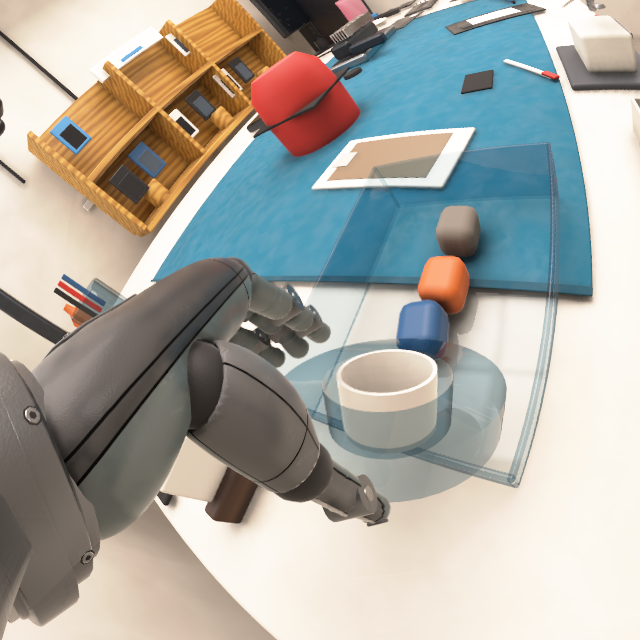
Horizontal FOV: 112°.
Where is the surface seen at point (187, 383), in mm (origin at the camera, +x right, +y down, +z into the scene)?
(-34, 16, 78)

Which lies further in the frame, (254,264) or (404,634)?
(254,264)

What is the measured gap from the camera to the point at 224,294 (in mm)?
111

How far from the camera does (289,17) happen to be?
1834 mm

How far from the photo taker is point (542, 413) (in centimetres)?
25.0

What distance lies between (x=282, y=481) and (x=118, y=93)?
2233 millimetres

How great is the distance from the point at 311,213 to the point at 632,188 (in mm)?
585

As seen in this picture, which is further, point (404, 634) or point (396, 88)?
point (396, 88)

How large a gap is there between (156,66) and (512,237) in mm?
2382

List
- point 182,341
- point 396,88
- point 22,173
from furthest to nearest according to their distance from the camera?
point 22,173 > point 396,88 > point 182,341

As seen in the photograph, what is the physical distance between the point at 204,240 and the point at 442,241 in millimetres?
819

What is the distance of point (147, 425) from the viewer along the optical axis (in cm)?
6.1

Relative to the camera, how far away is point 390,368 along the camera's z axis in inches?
10.92

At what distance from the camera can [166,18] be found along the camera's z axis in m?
1.534

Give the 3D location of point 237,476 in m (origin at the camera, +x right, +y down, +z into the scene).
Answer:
(-0.103, 0.196, 0.370)

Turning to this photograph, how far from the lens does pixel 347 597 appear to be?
25.5cm

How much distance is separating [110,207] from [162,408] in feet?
6.035

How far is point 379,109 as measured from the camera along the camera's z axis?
0.770 m

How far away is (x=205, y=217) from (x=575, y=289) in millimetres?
1148

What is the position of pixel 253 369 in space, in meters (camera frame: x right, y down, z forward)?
(-0.019, 0.014, 0.091)

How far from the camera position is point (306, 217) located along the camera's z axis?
663 millimetres

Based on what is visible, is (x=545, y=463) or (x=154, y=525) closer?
(x=545, y=463)

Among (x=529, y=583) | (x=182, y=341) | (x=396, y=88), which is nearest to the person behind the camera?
(x=182, y=341)
